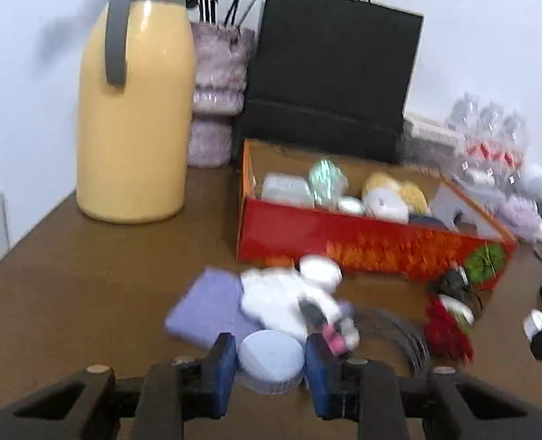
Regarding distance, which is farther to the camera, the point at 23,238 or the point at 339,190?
the point at 339,190

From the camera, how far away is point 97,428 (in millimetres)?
73

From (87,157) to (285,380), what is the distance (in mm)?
368

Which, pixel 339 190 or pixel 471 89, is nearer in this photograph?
pixel 339 190

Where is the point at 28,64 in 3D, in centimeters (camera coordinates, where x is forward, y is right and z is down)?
(67.2, -49.6, -33.1)

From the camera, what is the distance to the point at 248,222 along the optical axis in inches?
14.93

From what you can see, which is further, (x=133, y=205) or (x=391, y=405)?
(x=133, y=205)

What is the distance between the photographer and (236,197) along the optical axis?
1.813 ft

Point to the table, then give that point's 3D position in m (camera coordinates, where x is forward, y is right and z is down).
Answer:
(65,285), at (0.315, -0.180, 0.055)

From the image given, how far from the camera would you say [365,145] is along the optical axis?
0.628 metres

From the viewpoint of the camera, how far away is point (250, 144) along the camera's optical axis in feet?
1.871

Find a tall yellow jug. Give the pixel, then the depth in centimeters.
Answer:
(135, 113), 38.7 centimeters

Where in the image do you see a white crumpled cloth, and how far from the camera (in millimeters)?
(278, 300), 319 millimeters

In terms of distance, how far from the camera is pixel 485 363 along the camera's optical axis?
308 millimetres

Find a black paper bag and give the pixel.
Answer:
(332, 71)

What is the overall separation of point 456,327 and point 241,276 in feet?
0.632

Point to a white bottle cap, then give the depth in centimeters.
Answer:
(271, 358), 13.8 centimeters

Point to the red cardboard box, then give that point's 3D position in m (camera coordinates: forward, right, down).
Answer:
(371,246), at (0.397, 0.102, 0.026)

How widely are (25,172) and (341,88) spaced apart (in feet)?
2.245

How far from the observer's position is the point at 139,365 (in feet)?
0.830

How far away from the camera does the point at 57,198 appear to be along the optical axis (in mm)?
794

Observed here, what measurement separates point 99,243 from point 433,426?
1.233 feet

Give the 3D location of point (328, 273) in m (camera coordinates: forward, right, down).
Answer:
(0.379, 0.055, 0.051)
